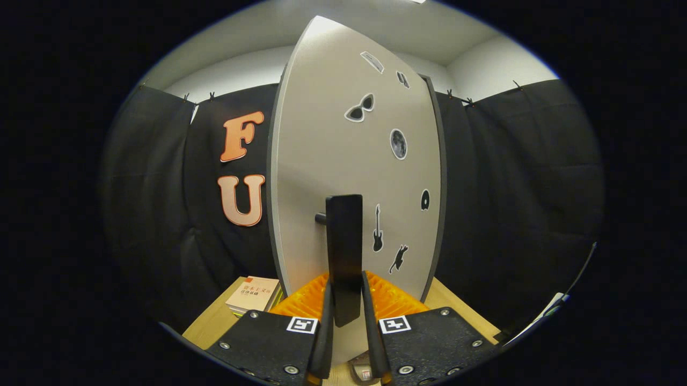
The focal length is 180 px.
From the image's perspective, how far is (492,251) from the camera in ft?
2.44

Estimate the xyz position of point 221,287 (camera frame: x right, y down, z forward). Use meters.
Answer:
(-0.787, 0.625, 0.742)

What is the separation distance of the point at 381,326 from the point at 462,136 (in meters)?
1.14

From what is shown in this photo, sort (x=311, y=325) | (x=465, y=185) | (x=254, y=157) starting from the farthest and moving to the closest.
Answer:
1. (x=465, y=185)
2. (x=254, y=157)
3. (x=311, y=325)

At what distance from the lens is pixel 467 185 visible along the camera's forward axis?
2.809ft

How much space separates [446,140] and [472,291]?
1.14m

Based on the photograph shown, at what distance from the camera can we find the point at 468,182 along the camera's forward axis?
85.5 cm

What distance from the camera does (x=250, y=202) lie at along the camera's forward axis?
73.6 centimetres

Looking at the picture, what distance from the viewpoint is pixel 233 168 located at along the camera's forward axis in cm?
71.4

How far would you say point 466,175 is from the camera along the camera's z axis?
85.2cm

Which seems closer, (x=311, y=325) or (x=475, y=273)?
(x=311, y=325)

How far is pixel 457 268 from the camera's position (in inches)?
34.87

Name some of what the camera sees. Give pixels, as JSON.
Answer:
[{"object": "light wooden bench", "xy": [214, 321]}]

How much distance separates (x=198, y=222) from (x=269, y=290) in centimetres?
60.9

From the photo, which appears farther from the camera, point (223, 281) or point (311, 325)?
point (223, 281)

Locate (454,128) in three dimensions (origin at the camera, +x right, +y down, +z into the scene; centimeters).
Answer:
(64.1, -49.0, 83.2)

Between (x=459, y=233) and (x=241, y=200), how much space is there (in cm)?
119.5

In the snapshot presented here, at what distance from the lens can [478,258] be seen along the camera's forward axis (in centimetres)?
82.1
